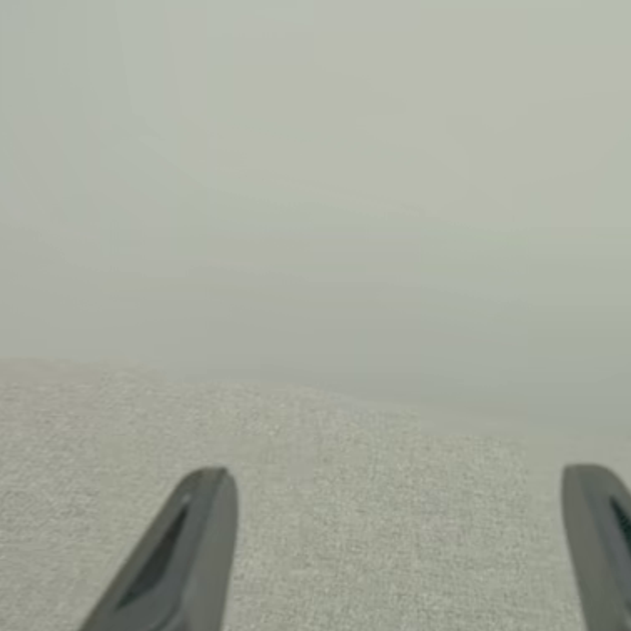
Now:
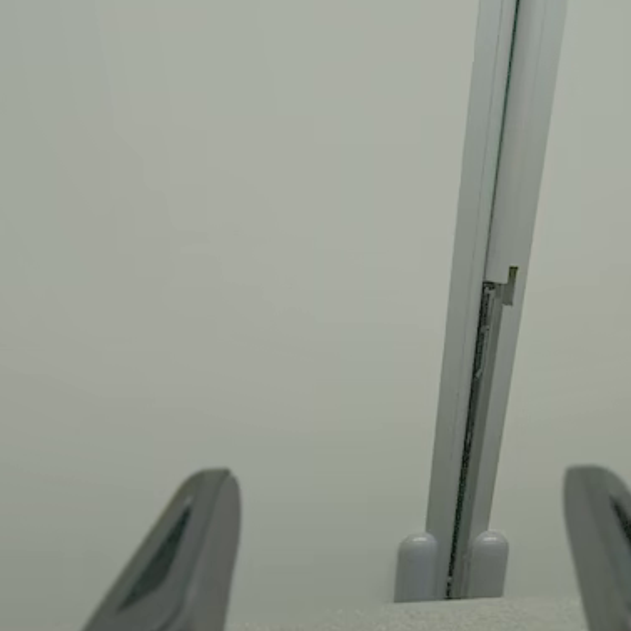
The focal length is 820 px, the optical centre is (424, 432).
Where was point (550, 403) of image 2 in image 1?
out of view
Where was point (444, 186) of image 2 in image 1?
out of view
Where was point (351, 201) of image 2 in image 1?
out of view
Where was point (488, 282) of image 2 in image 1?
out of view
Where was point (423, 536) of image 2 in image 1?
out of view
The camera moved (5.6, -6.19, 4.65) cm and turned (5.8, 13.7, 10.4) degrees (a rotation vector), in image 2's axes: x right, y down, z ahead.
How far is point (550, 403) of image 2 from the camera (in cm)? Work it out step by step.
Match in image 1: out of view, so can't triangulate
Depth by eye ≈ 77.7 cm
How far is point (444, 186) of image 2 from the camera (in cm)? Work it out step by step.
Match in image 1: out of view, so can't triangulate
Depth by eye ≈ 68.3 cm
